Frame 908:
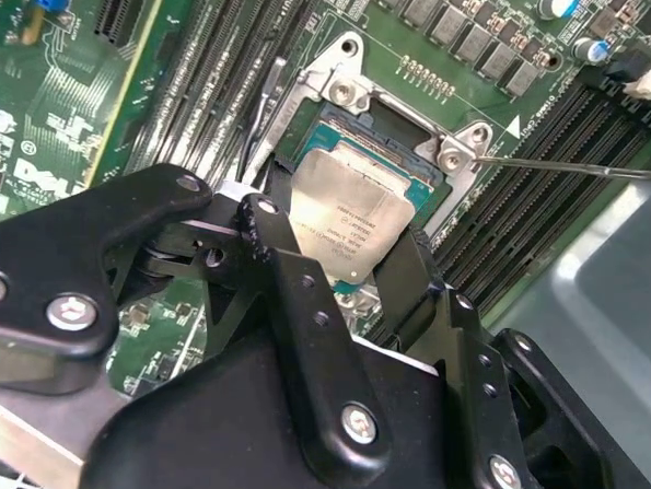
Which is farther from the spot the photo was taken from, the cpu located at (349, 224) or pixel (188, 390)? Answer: the cpu located at (349, 224)
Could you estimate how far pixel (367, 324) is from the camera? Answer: 19.8 cm
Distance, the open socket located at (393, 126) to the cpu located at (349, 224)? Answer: 3.9 cm
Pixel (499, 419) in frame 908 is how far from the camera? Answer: 8.2 cm
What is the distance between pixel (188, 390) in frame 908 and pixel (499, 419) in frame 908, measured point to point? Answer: 5.7 cm
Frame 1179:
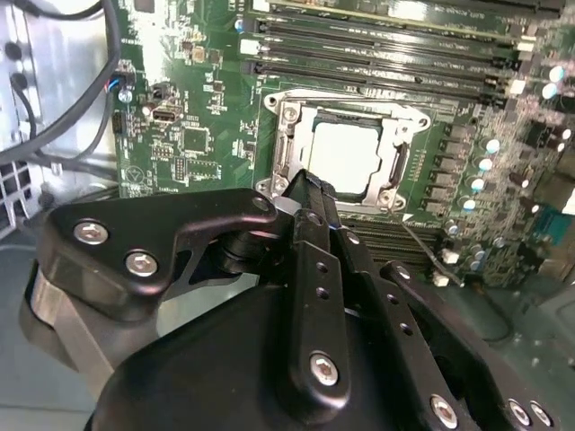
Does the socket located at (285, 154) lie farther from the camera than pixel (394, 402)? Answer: yes
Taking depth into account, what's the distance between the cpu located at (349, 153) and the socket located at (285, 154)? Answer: 4.0 cm
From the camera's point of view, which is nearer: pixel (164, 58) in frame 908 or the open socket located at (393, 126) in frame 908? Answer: pixel (164, 58) in frame 908
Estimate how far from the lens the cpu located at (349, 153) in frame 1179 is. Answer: 22.3 cm
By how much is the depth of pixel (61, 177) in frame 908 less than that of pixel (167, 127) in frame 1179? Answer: 6.3 cm
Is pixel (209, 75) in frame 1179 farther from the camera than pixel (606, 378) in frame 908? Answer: yes
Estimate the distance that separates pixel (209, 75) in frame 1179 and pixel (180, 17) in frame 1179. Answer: 3.4 cm
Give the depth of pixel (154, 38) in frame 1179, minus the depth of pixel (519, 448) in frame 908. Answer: 12.3 cm
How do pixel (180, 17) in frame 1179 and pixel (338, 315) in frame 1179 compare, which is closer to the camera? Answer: pixel (338, 315) in frame 1179
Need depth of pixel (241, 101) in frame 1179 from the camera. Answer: 21.7 cm
